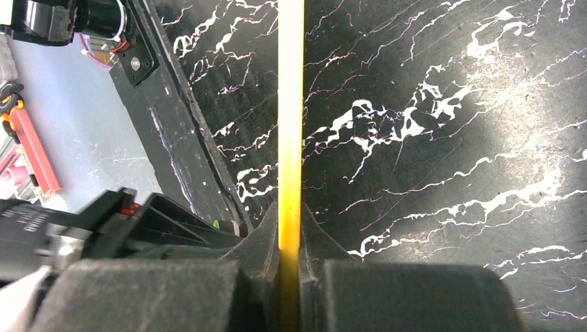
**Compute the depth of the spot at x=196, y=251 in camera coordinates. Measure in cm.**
18.5

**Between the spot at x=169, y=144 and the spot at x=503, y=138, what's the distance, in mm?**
430

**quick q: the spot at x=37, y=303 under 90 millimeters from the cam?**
no

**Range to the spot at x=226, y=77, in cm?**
38.7

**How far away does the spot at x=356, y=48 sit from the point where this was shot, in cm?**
30.1

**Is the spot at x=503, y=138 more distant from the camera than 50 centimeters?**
no

